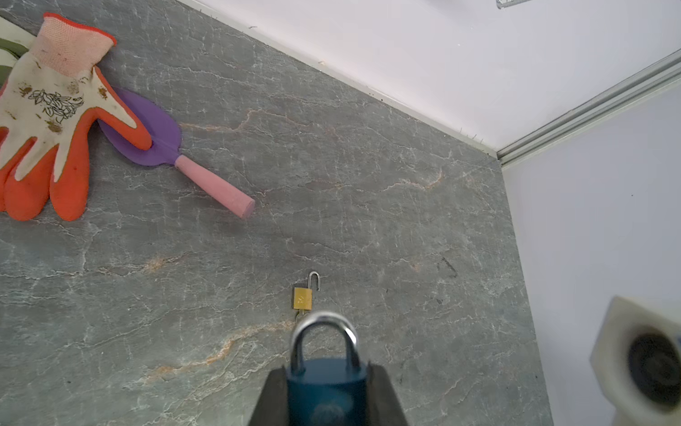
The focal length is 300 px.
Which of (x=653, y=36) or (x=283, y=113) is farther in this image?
(x=653, y=36)

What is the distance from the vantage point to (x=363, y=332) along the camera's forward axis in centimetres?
42.2

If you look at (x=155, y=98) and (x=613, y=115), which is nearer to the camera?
(x=155, y=98)

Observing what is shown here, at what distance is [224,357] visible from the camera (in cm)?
32.1

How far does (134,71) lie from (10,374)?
320 millimetres

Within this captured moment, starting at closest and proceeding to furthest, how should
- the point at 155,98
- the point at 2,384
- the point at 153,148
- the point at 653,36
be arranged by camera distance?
the point at 2,384, the point at 153,148, the point at 155,98, the point at 653,36

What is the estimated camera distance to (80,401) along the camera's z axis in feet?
0.82

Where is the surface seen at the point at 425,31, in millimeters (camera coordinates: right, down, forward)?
(143, -289, 534)

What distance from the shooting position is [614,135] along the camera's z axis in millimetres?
641

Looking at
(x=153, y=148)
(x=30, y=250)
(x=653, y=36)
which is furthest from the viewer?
(x=653, y=36)

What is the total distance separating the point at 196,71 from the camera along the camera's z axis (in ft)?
1.36

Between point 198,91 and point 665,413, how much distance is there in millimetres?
473

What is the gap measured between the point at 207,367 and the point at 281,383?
0.28 meters

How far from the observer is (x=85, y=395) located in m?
0.25

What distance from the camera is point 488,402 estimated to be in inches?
19.84

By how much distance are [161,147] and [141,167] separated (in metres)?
0.03

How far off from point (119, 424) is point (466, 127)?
0.77 meters

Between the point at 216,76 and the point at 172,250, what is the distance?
9.63 inches

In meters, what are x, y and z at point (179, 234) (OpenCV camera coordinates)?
(-0.184, 0.023, 0.336)

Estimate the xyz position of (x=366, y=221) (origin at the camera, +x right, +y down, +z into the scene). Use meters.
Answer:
(0.040, 0.013, 0.490)

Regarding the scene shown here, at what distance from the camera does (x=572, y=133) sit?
2.310 feet

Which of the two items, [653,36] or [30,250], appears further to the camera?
[653,36]

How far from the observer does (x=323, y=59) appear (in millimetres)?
554
